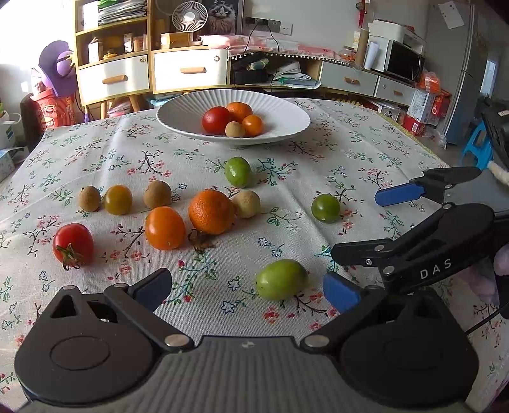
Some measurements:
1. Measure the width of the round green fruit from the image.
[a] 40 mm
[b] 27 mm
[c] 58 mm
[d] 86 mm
[b] 27 mm
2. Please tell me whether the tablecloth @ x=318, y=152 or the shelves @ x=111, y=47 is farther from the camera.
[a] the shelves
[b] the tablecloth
[a] the shelves
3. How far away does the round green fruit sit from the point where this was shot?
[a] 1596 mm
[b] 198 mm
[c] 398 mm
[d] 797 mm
[b] 198 mm
